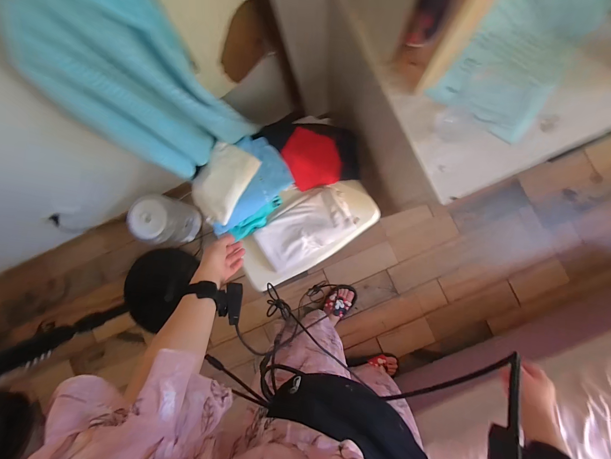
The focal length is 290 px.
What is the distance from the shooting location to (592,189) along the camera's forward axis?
1.172 meters

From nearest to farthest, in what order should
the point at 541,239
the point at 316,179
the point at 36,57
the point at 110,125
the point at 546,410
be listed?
the point at 36,57, the point at 546,410, the point at 110,125, the point at 316,179, the point at 541,239

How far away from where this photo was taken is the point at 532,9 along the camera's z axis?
0.462m

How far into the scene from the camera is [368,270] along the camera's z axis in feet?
4.057

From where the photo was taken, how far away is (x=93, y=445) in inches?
7.65

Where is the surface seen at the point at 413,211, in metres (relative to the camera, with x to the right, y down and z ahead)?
(0.455, -0.076, 1.200)

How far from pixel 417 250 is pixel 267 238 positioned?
2.321 ft

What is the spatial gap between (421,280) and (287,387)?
93.7 cm

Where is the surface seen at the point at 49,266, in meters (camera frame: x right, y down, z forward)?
(-1.234, 0.177, 1.377)

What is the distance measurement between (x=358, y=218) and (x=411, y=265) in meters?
0.533

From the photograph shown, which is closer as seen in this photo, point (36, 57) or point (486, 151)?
point (36, 57)

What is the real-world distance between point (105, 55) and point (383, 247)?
1.074 meters

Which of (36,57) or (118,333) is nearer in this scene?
(36,57)

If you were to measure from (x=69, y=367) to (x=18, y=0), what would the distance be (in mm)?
1518

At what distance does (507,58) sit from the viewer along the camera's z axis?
1.580ft

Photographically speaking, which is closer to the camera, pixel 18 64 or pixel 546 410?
pixel 18 64

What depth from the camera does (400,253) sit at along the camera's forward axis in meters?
1.217

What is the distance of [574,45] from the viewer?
0.473m

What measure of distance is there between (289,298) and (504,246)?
0.914 metres

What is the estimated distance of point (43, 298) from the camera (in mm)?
1444

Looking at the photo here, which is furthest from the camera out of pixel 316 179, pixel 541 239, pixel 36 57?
pixel 541 239

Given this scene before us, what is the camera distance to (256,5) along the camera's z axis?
0.501 metres

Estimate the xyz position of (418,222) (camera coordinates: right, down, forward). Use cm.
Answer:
(47.7, -2.9, 120.6)
